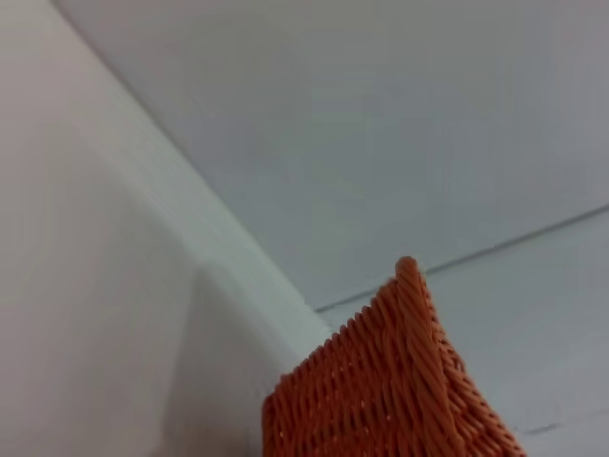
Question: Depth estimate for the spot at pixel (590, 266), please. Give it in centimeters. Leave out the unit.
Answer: 51

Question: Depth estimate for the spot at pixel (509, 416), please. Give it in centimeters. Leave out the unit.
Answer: 74

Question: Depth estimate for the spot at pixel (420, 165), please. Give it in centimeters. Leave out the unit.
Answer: 40

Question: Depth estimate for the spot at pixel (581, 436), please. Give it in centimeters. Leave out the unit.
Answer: 83

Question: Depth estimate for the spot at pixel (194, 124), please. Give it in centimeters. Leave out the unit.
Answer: 35

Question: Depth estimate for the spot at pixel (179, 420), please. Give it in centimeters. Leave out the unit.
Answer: 25

